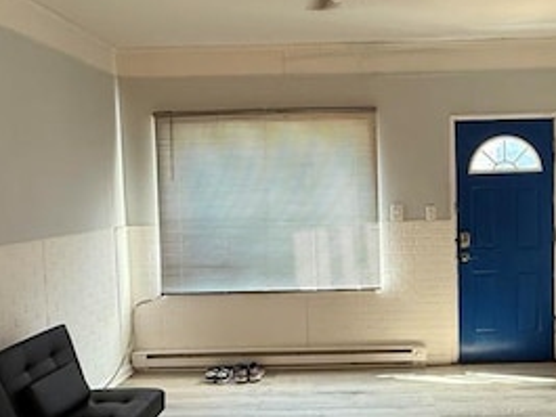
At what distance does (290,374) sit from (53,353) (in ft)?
6.62

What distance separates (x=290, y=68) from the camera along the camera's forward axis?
4.97 meters

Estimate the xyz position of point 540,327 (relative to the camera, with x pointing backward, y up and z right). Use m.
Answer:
(-4.70, -1.02, 2.24)

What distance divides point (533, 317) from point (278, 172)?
249 centimetres

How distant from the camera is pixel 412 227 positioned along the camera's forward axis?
4860 mm

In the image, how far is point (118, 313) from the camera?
5058 millimetres

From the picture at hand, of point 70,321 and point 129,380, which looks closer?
point 70,321

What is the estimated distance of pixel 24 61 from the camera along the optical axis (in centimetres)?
384

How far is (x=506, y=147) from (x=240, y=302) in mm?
2608

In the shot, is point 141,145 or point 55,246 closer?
point 55,246

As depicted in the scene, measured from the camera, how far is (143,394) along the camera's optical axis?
352cm

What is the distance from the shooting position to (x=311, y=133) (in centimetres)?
494

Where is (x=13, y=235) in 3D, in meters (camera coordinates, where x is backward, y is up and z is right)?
(-3.66, -0.16, -1.47)

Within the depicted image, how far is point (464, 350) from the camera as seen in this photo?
4.82 metres

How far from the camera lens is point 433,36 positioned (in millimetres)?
4628

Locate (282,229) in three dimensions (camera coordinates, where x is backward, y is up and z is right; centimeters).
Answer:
(-500, -18, 7)

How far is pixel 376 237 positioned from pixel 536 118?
1664 millimetres

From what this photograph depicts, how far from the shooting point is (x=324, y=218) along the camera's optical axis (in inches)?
194

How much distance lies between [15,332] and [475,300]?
336 centimetres

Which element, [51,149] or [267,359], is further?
[267,359]

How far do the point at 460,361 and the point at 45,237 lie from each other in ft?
10.9
